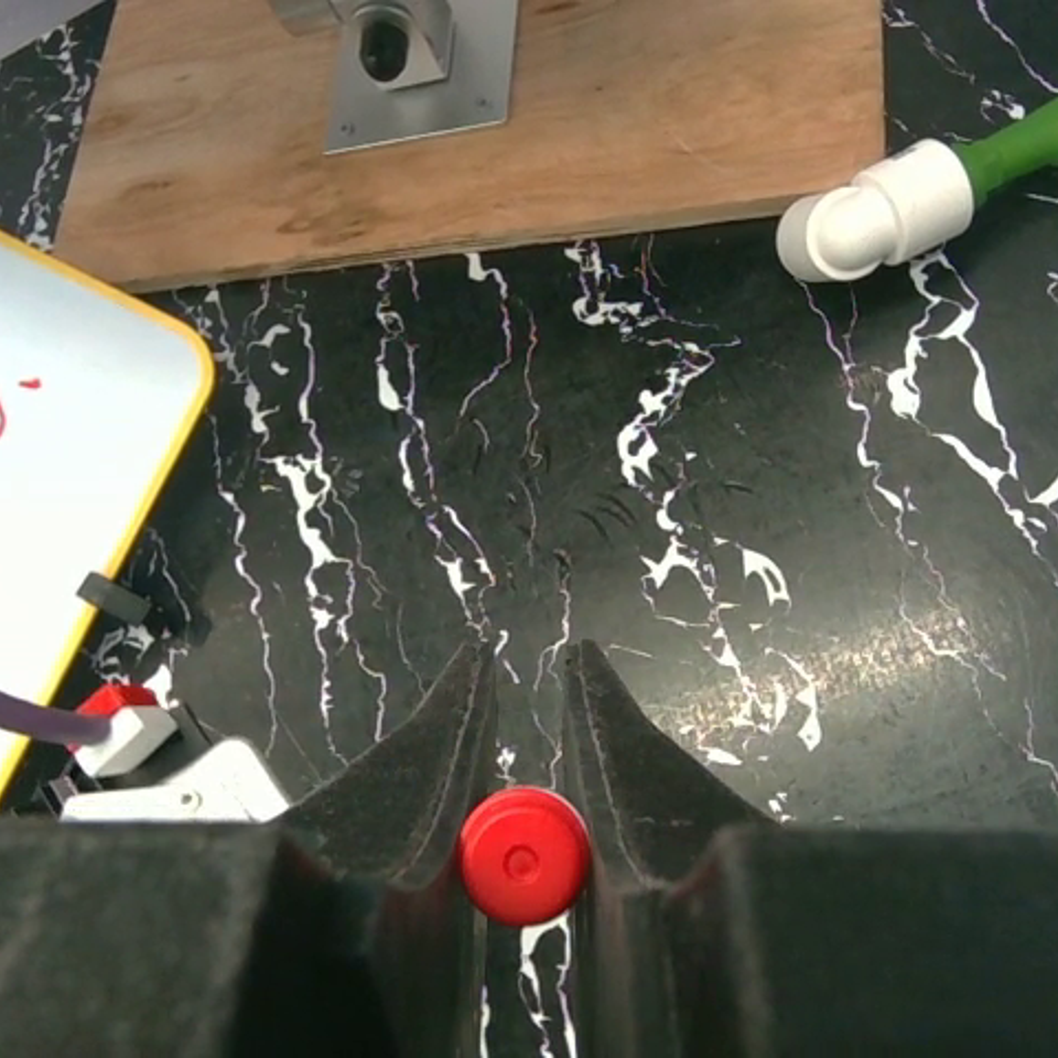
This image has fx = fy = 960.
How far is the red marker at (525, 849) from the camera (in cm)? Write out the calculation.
Actual size: about 1.3 cm
Edges: (525, 785), (525, 926)
Size in the image = 926 - 785 = 141 px
Depth = focal length * actual size / size in the image = 960 * 1.3 / 141 = 8.9 cm
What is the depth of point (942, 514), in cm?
34.9
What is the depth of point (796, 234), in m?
0.365
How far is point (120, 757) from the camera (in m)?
0.225
